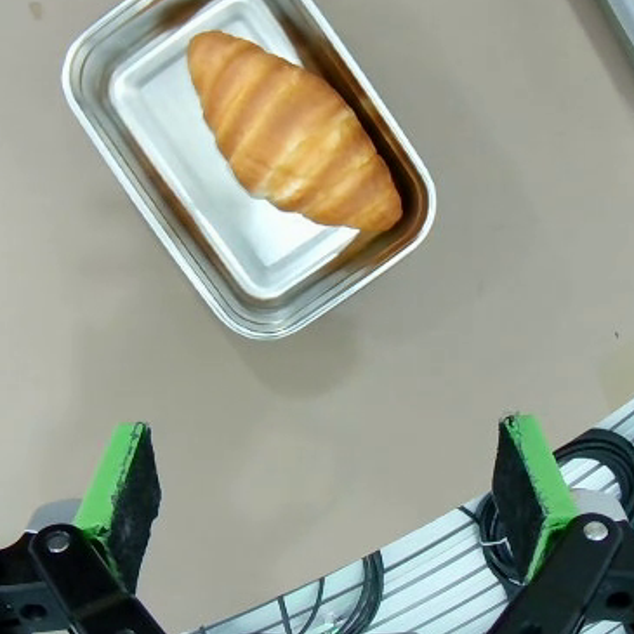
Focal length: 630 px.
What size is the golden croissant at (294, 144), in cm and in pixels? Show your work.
Real size ≈ 12.2 cm
Edges: (226, 33), (344, 224)
Size in the image = √((344 − 226)² + (224 − 33)²) = 225 px
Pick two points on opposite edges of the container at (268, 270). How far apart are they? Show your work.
Real size ≈ 13.5 cm
Edges: (142, 215), (357, 64)
Size in the image = √((357 − 142)² + (215 − 64)²) = 263 px
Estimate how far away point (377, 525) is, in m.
0.39
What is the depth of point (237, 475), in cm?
38.3
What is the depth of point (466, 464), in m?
0.39
